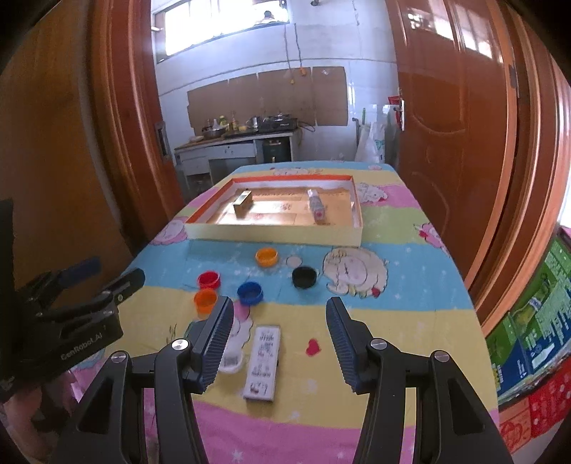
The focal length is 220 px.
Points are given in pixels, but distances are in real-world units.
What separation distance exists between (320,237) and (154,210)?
36.1 cm

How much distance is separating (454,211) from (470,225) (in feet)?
0.342

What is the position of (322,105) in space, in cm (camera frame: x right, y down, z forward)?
(41.3, -141.3, 189.1)

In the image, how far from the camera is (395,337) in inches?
7.41

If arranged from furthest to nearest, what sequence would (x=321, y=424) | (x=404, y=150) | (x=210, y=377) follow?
1. (x=404, y=150)
2. (x=321, y=424)
3. (x=210, y=377)

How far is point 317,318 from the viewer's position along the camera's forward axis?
0.733 feet

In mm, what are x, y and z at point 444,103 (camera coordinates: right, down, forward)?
(561, -485, 483)

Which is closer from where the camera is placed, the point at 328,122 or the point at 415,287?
the point at 415,287

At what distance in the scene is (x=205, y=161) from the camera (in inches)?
77.18

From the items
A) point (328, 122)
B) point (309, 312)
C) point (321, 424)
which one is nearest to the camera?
point (321, 424)

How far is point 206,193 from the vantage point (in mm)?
566

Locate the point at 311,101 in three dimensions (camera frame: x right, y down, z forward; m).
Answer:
(0.298, -1.456, 1.890)

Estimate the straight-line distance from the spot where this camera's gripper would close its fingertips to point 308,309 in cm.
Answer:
11.5

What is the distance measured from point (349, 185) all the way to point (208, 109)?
236.5cm

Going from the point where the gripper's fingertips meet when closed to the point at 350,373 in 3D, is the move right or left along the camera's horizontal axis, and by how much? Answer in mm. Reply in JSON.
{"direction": "right", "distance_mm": 25}

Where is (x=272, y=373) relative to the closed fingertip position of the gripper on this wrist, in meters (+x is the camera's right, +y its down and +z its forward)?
(-0.009, 0.075, 0.038)

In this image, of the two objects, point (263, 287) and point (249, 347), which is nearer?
point (249, 347)

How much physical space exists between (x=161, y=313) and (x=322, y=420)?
0.728 feet

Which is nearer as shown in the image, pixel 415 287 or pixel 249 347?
pixel 249 347

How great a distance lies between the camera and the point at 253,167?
2.427ft

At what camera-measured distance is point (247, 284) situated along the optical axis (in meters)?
0.261

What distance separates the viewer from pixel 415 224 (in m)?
0.345

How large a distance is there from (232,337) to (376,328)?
0.149m

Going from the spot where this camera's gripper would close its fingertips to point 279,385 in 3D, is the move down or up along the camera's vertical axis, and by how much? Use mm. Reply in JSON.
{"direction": "down", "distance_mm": 88}

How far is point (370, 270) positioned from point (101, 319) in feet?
0.941

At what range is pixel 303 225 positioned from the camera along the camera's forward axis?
1.027 ft

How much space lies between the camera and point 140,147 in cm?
35.5
